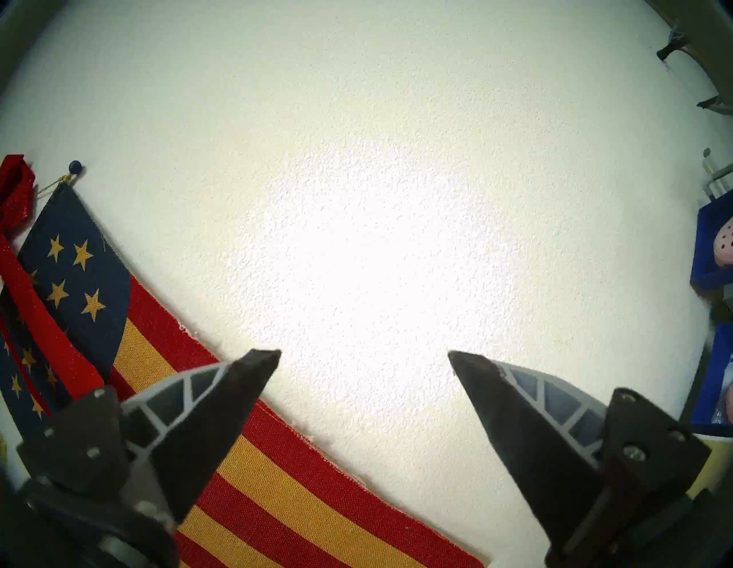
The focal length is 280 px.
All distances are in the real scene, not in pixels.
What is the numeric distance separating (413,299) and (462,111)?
25.4cm

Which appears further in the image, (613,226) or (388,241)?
(613,226)

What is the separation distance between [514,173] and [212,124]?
0.38 metres

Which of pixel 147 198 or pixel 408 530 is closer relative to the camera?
pixel 408 530

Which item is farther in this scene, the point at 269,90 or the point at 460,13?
the point at 460,13

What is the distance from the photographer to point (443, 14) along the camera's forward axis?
1.200ft

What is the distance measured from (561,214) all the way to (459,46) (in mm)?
284

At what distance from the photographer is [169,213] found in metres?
0.29

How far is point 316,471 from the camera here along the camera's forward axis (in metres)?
0.25

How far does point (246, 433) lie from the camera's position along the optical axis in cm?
25.5

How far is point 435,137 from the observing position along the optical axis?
1.076ft

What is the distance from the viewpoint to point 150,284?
0.28 m

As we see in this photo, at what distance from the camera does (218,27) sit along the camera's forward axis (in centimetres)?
33.4

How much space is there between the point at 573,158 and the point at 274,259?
0.41 metres

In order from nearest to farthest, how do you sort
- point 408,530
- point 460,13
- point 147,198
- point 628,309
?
1. point 408,530
2. point 147,198
3. point 628,309
4. point 460,13

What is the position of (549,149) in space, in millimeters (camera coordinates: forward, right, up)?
(339, 248, 179)

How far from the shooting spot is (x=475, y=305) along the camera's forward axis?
30.1cm

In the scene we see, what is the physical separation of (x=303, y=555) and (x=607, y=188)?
1.941 feet

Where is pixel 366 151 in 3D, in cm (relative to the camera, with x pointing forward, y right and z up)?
(31.9, 0.3, 15.3)

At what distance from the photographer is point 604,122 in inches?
14.12

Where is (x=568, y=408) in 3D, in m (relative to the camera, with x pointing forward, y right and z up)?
(0.069, 0.057, -0.035)

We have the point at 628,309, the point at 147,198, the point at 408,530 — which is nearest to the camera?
the point at 408,530

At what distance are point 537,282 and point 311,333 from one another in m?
0.26
